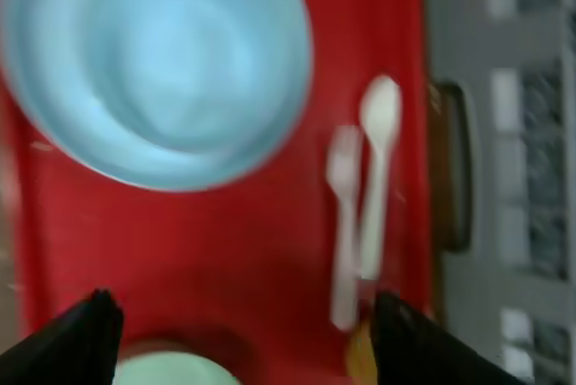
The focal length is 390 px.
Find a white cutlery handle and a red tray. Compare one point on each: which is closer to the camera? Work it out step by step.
White cutlery handle: at (372, 223), depth ≈ 30.9 cm
Red tray: at (210, 260), depth ≈ 27.0 cm
Comparison: 27.0 < 30.9
Answer: red tray
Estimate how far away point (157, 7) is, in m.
0.247
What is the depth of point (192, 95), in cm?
25.8
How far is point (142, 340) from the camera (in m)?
0.255
